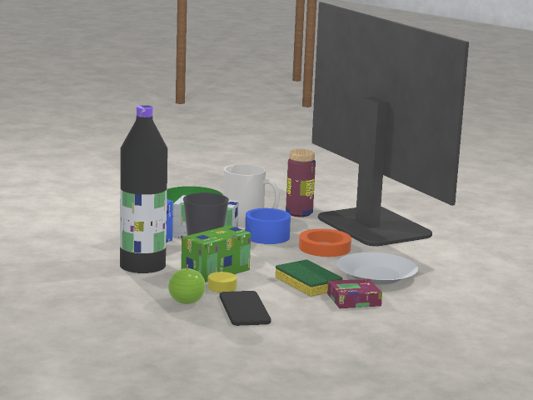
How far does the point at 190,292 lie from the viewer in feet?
7.331

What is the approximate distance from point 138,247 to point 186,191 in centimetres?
43.4

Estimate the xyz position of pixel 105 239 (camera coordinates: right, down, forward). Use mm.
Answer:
(-327, 80, 2585)

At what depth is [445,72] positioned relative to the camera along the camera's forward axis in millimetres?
2452

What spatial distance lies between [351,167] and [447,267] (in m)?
0.737

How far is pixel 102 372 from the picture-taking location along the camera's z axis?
1.981 meters

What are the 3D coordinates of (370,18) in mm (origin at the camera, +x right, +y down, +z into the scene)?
(216, -377, 2651)

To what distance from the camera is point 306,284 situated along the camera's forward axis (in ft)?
7.631

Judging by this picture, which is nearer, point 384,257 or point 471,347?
point 471,347

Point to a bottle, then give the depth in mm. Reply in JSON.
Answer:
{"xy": [143, 197], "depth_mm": 2363}

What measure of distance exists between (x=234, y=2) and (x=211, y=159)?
277.6cm

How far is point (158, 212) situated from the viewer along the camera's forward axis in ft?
7.826

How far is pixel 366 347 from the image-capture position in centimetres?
211.4

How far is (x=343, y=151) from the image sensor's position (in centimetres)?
279.6

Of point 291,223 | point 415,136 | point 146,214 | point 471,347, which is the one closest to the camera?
point 471,347

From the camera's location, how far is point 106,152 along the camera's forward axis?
10.599ft

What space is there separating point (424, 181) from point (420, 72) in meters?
0.216

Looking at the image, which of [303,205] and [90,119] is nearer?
[303,205]
